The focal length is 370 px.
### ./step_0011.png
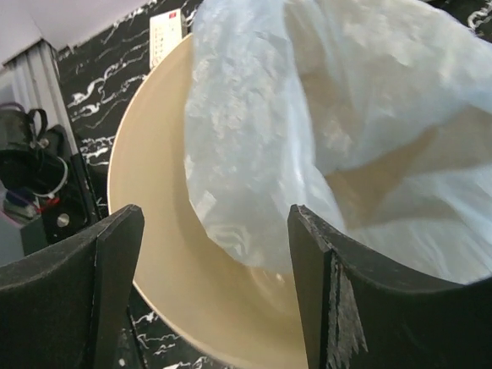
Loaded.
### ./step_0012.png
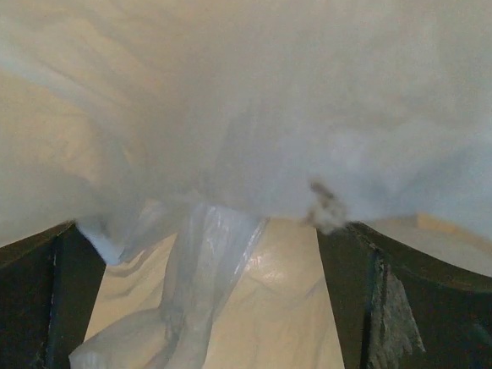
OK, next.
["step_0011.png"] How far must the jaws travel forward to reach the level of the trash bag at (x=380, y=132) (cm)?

10 centimeters.

